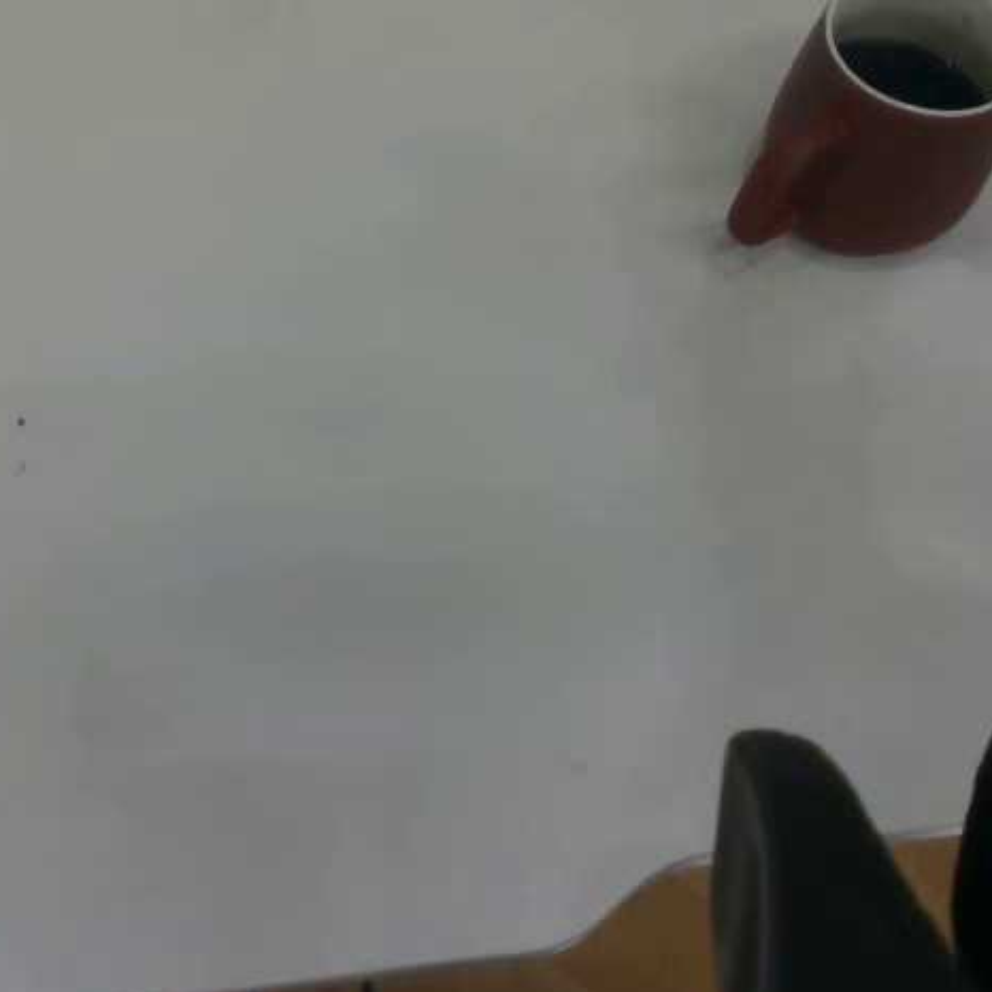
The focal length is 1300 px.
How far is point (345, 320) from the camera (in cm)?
55.3
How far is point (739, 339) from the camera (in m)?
0.55
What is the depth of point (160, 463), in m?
0.52
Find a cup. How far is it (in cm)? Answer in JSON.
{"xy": [884, 150], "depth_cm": 50.8}
